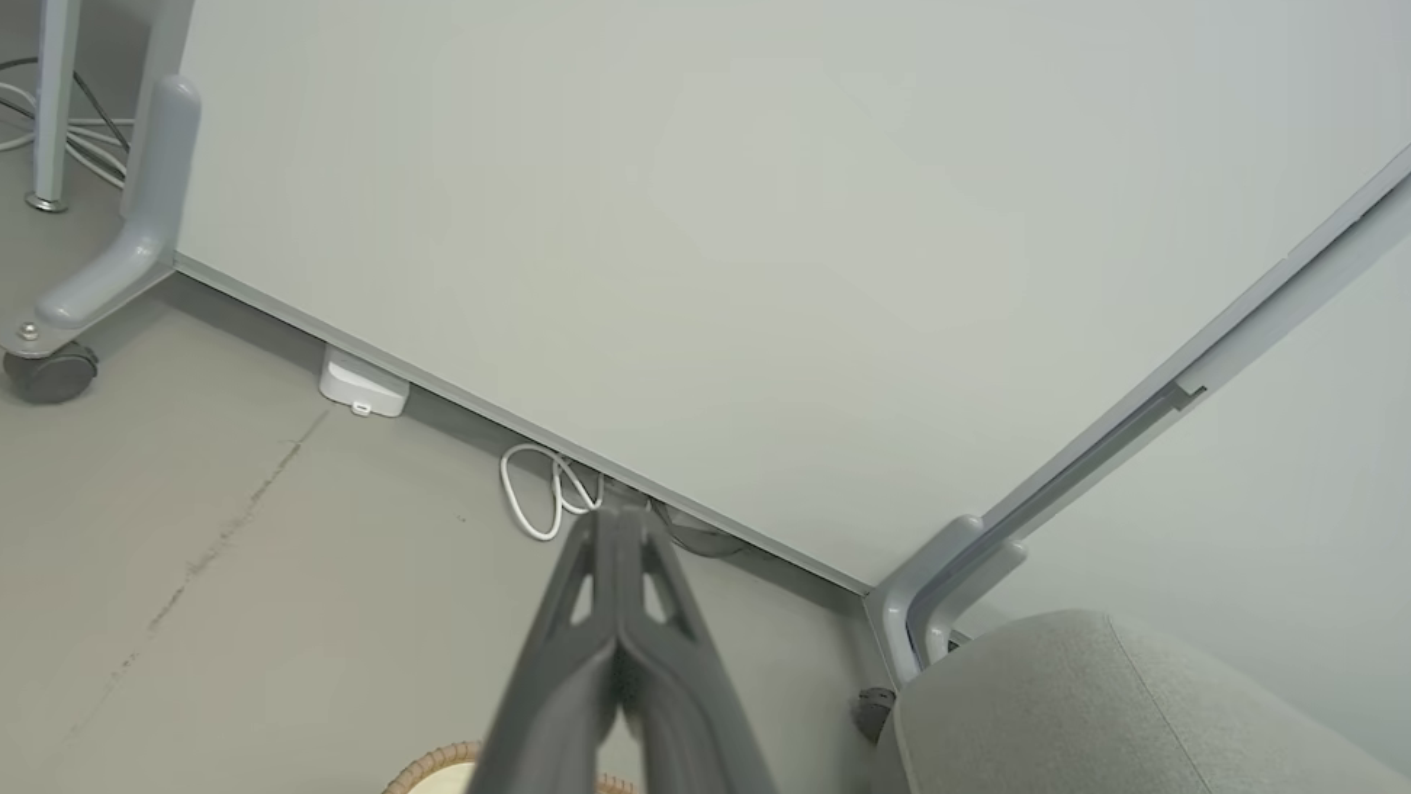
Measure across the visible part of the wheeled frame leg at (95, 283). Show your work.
Real size ≈ 28.1 cm
Edges: (23, 395), (198, 125)
Apparent size = √((198 - 23)² + (395 - 125)²) = 322 px
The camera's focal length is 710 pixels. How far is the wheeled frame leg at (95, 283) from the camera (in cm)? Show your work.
Distance = focal length · real size / apparent size = 710 · 28.1 / 322 = 62.0 cm
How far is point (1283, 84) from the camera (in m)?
0.571
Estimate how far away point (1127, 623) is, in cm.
61.2
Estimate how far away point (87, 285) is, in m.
0.607
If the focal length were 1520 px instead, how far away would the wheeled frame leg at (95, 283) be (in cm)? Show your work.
Distance = focal length · real size / apparent size = 1520 · 28.1 / 322 = 132.6 cm
